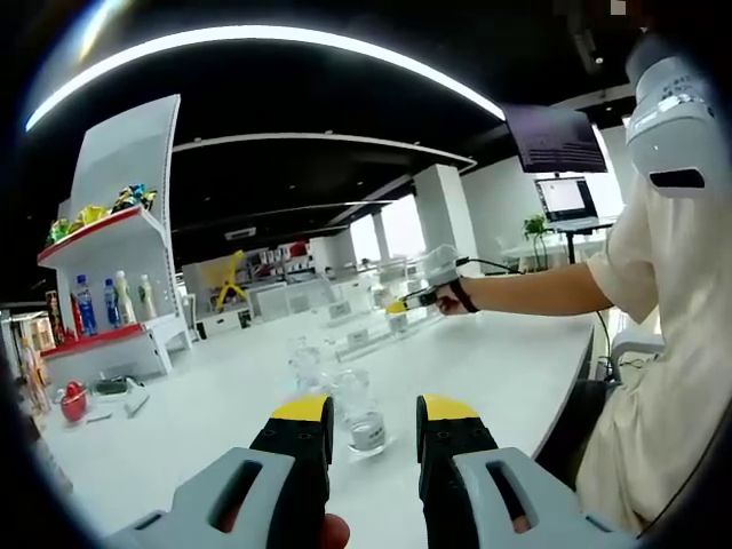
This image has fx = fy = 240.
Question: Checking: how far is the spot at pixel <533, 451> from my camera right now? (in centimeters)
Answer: 13.9 cm.

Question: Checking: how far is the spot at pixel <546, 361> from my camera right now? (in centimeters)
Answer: 27.1 cm.

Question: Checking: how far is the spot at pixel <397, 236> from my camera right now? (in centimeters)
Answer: 567.3 cm.

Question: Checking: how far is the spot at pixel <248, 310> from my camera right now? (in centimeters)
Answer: 224.3 cm.

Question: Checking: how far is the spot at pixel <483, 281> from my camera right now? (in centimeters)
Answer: 43.9 cm.

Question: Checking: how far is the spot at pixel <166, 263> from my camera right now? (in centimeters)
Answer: 74.1 cm.

